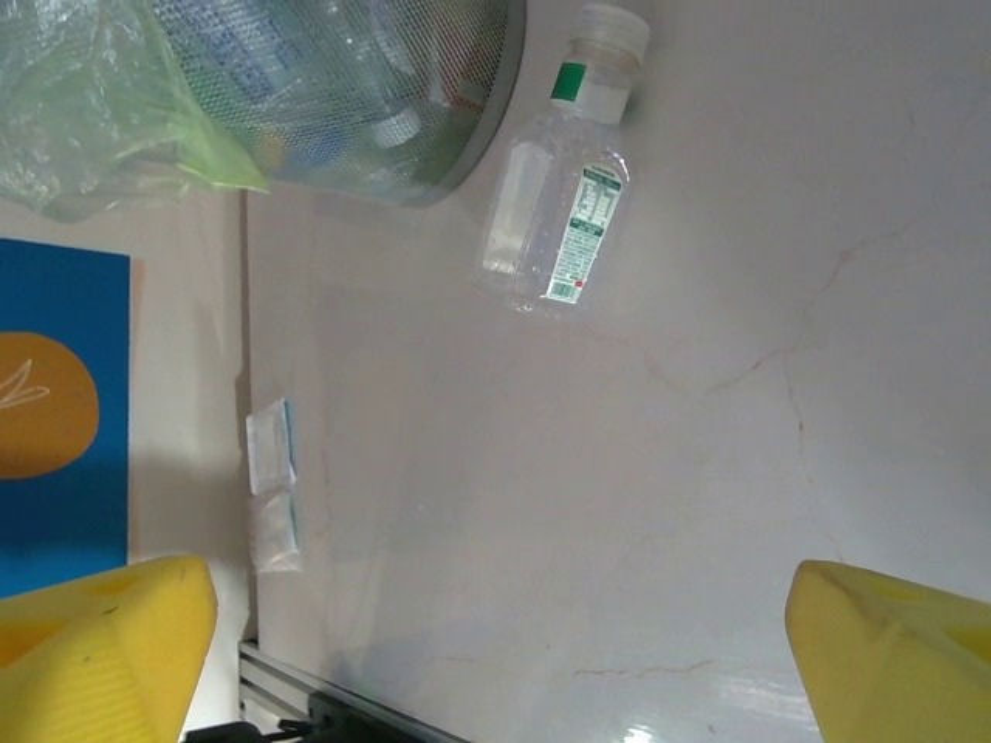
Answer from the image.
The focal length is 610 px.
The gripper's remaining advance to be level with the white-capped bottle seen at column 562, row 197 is 25.9 cm.
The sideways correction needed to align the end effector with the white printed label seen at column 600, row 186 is 5.3 cm right.
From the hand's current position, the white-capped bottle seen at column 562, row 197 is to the right.
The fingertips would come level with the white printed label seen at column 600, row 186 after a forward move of 26.6 cm.
